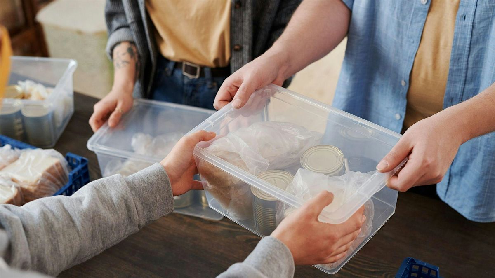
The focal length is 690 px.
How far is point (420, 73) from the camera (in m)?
1.44
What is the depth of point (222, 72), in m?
1.75
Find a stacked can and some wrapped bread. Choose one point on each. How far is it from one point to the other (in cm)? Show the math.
Stacked can: at (268, 201), depth ≈ 114.6 cm
Wrapped bread: at (253, 160), depth ≈ 117.5 cm
Difference across the image ≈ 7.1 cm
Depth difference = 117.5 - 114.6 = 2.9 cm
Straight-line distance = √(difference across the image² + depth difference²) = √(7.1² + 2.9²) = 7.7 cm
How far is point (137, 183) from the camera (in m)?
1.21
